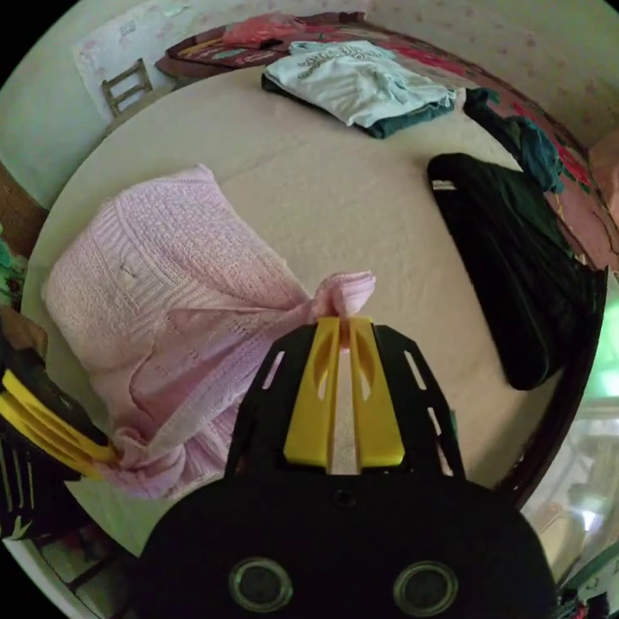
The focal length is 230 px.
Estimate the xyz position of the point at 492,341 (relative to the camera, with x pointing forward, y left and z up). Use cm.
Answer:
(17.2, -17.0, -2.8)

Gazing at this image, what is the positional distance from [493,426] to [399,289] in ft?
0.51

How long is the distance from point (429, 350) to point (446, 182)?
0.627 feet

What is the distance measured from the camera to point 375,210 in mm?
216

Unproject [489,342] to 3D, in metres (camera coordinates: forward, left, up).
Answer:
(0.172, -0.166, -0.030)

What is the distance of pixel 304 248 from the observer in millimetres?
201

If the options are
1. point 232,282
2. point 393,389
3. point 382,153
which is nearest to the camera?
point 393,389

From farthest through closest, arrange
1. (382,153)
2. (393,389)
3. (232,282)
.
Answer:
(382,153)
(232,282)
(393,389)

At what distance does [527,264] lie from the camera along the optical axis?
17.2 cm

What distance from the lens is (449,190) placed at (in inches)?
8.24

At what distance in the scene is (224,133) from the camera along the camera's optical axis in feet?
0.88

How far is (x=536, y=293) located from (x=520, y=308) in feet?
0.14

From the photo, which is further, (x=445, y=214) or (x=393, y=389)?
(x=445, y=214)

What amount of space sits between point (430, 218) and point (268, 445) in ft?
0.81

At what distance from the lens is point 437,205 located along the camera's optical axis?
0.22 meters

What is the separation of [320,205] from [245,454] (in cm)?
21.6

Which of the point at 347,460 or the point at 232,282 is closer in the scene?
the point at 347,460

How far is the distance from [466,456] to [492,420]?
0.04 meters

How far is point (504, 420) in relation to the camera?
14.9 centimetres

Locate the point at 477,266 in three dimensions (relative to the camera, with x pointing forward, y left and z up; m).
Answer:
(0.187, -0.163, 0.045)

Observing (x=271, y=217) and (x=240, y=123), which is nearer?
(x=271, y=217)

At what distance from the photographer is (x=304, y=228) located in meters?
0.21

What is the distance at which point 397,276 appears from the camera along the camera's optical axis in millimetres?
194
